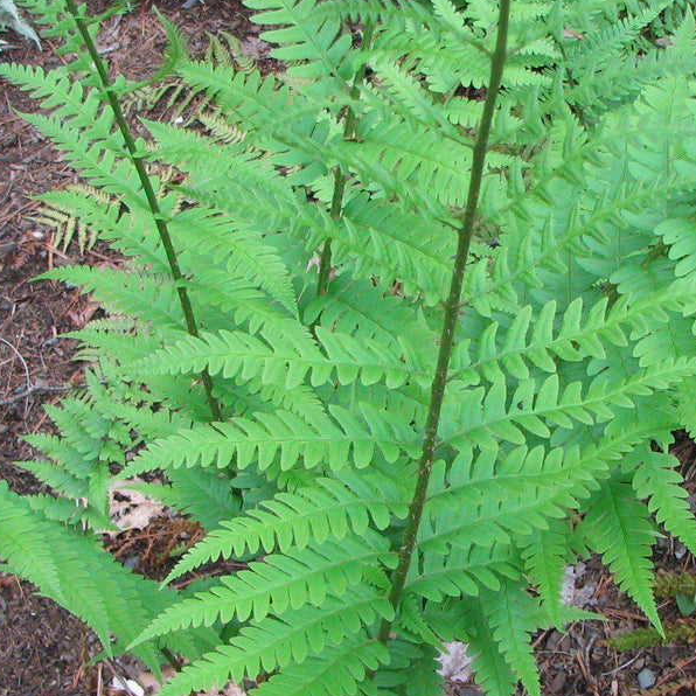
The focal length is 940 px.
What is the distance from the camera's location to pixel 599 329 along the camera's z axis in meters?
1.45

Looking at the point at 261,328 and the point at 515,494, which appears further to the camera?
the point at 261,328

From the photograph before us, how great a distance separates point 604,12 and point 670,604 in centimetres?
191

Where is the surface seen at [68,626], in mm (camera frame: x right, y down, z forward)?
(-884, 888, 3079)

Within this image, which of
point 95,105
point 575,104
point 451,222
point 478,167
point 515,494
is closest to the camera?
point 478,167

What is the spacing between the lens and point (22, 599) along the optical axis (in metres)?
3.12

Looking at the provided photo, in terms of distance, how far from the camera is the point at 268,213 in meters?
1.69

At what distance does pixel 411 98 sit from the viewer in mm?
1629

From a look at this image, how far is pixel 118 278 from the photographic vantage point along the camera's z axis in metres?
2.13

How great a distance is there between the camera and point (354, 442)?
5.25 ft

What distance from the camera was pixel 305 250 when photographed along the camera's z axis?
214 cm

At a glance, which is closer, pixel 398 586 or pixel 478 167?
pixel 478 167

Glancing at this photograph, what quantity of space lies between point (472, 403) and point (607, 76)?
1.45m

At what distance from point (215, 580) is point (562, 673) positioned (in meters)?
1.24

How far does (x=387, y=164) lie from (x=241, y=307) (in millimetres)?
395

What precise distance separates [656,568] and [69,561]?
72.0 inches

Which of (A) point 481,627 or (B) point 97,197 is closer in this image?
(A) point 481,627

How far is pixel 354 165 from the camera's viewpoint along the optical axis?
1.22 meters

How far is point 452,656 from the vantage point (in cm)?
291

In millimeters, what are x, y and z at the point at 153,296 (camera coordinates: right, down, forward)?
(-431, -116, 2163)

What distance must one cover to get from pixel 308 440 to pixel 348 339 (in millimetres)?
181

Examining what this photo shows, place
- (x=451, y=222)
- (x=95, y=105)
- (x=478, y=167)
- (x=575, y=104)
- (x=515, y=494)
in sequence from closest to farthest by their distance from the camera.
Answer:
1. (x=478, y=167)
2. (x=451, y=222)
3. (x=515, y=494)
4. (x=95, y=105)
5. (x=575, y=104)

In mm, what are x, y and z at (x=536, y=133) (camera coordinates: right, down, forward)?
(283, -321, 1400)
